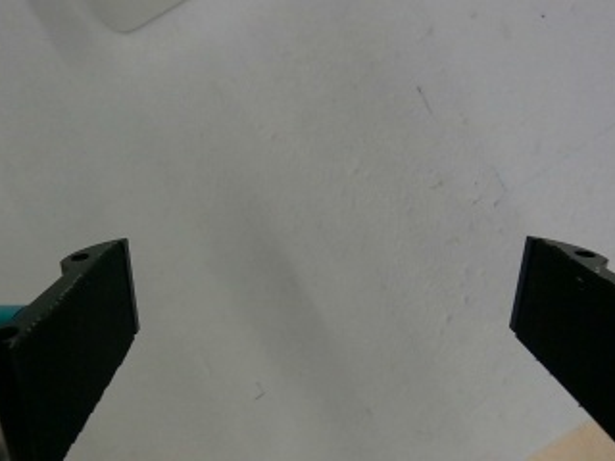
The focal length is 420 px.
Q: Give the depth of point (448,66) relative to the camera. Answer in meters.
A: about 0.200 meters
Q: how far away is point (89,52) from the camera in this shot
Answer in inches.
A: about 7.0 inches
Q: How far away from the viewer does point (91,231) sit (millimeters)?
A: about 182 millimeters
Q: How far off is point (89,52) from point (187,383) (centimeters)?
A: about 15.7 centimeters
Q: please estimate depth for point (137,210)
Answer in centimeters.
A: about 18.4 centimeters
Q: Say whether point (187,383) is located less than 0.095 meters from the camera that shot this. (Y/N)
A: N
